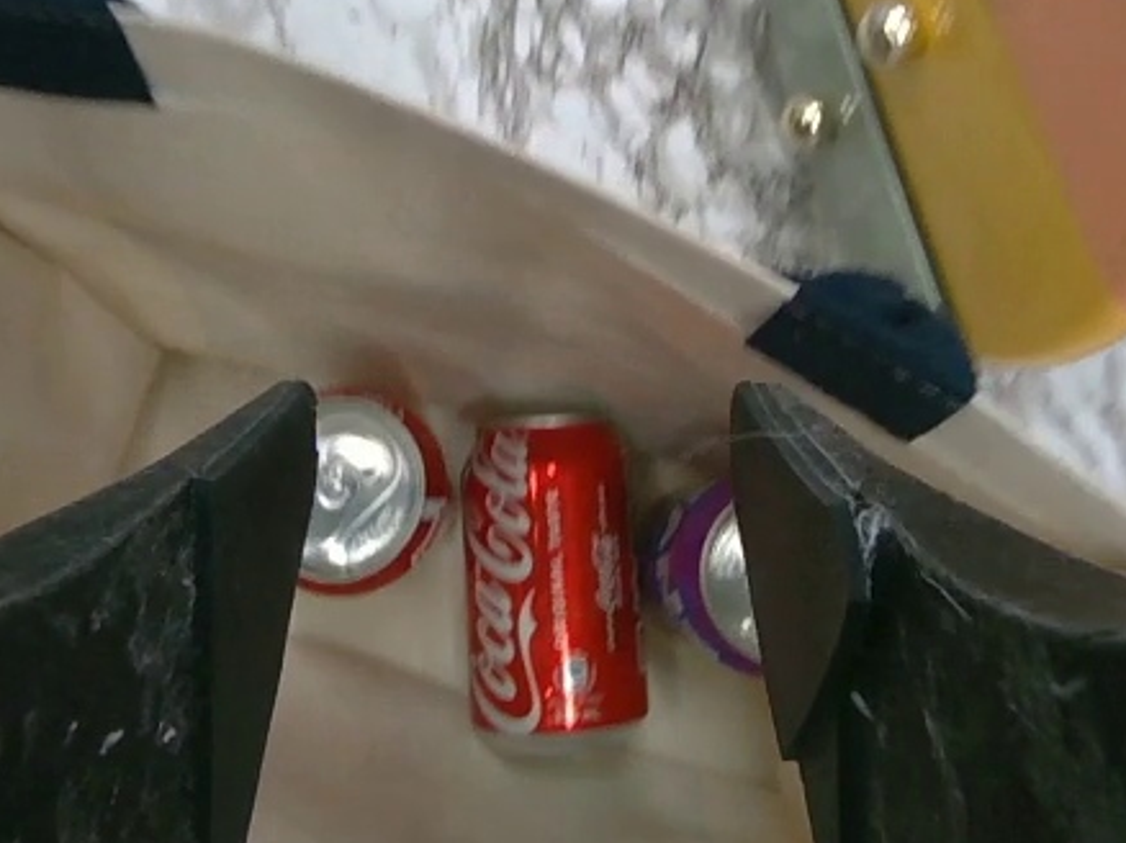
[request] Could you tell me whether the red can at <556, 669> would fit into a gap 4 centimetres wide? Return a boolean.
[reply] False
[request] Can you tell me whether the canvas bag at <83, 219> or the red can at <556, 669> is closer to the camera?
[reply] canvas bag
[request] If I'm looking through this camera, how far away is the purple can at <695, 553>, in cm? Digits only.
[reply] 31.5
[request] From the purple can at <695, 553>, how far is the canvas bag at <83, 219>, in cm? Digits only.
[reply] 20.8
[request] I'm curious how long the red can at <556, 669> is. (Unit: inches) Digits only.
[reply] 4.4
